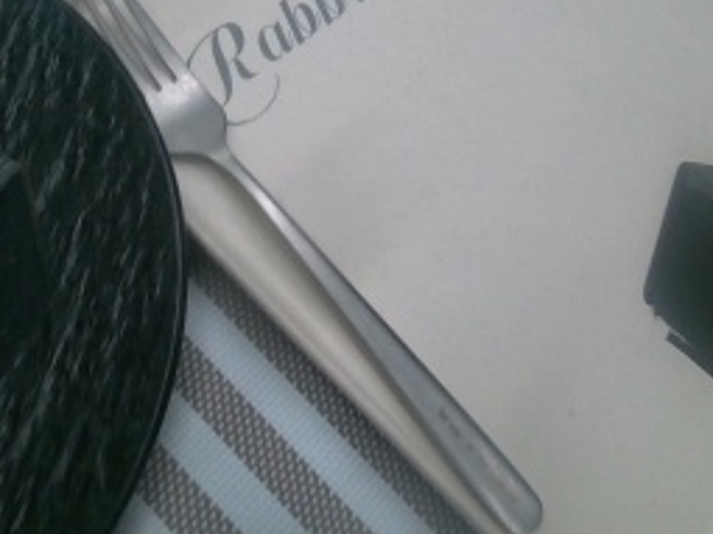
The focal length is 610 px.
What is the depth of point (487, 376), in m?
0.169
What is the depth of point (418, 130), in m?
0.193
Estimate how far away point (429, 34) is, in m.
0.208
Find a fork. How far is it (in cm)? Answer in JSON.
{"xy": [191, 116], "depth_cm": 17.8}
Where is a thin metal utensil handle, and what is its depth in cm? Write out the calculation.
Location: (501, 490)
Opposite edges: (220, 152), (533, 528)
Span in the image = sqrt((533 - 220)^2 + (528 - 152)^2) = 489 px
True span: about 13.0 cm
Depth = focal length * true span / span in the image = 610 * 13.0 / 489 = 16.2 cm
